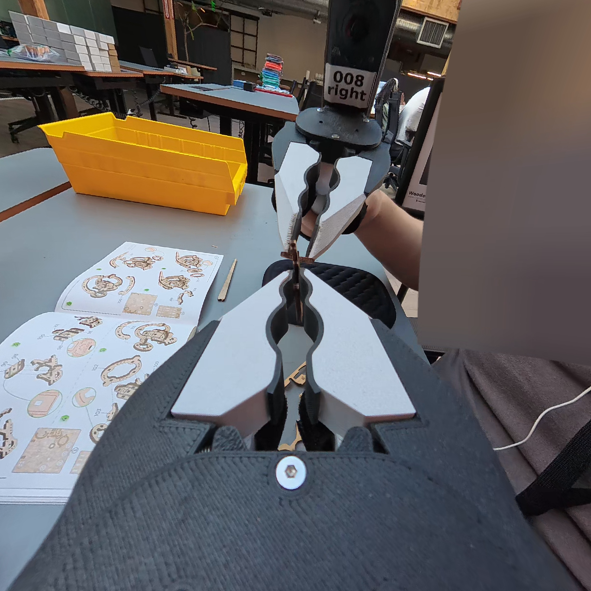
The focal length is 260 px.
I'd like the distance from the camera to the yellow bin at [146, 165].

about 425 mm

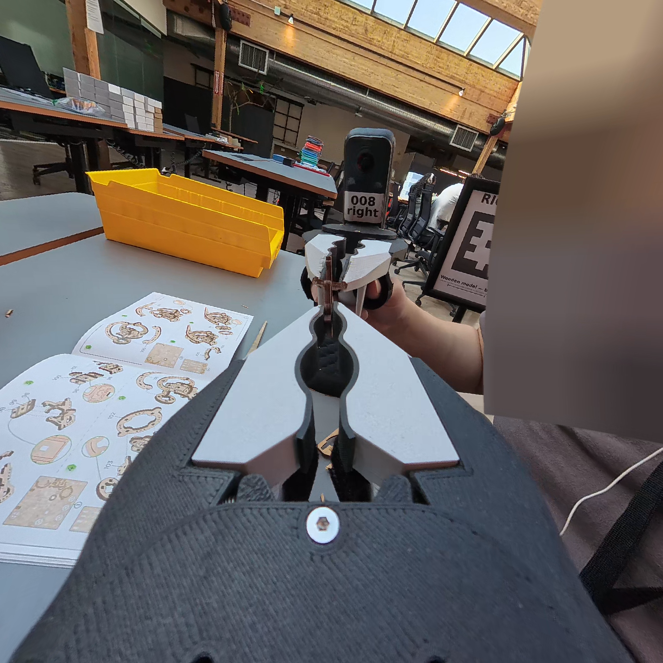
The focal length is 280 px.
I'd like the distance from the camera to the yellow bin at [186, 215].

about 454 mm

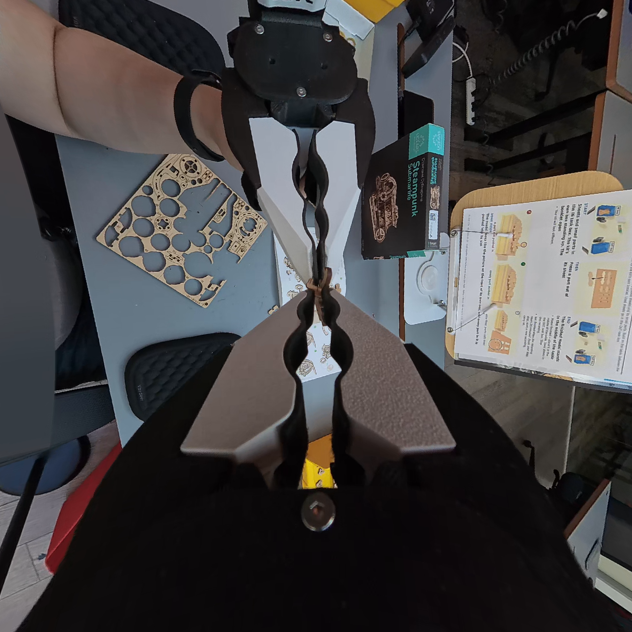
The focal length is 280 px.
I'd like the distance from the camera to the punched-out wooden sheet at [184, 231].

about 431 mm

